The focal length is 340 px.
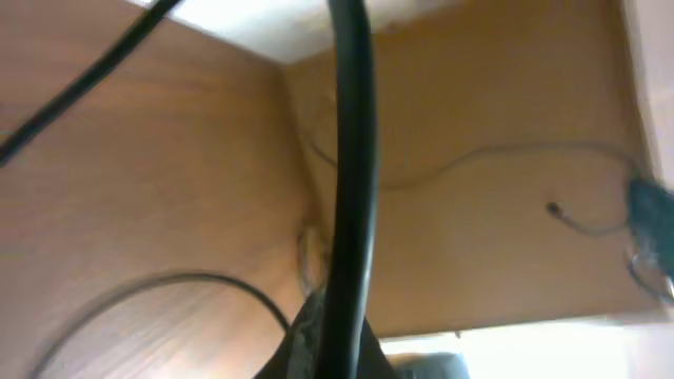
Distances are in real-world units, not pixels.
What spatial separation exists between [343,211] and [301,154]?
2.763 ft

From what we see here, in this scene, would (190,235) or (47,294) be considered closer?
(47,294)

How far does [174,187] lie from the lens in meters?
0.439

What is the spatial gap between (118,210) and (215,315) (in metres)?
0.190

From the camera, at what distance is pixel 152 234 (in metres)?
0.389

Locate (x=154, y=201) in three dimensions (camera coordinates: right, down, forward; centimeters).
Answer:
(-21.7, 1.4, 40.3)

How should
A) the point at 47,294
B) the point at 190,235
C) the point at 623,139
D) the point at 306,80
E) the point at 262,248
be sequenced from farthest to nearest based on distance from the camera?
the point at 306,80, the point at 623,139, the point at 262,248, the point at 190,235, the point at 47,294

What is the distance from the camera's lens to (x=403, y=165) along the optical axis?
2.987 feet

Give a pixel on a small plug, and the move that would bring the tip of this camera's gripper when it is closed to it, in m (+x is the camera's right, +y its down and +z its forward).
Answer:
[553,208], offset (0.509, 0.011, 0.704)

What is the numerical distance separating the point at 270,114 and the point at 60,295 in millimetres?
551

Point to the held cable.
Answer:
[350, 158]

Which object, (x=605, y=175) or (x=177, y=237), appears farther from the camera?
(x=605, y=175)

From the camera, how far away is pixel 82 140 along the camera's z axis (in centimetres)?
33.6

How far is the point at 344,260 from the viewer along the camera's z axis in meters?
0.062

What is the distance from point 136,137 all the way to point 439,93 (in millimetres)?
700

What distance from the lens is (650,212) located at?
16.87 inches

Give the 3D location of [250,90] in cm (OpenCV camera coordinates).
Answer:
(-18.0, -20.5, 69.9)

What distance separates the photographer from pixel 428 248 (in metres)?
0.909

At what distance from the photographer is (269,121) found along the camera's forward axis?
75.2 centimetres
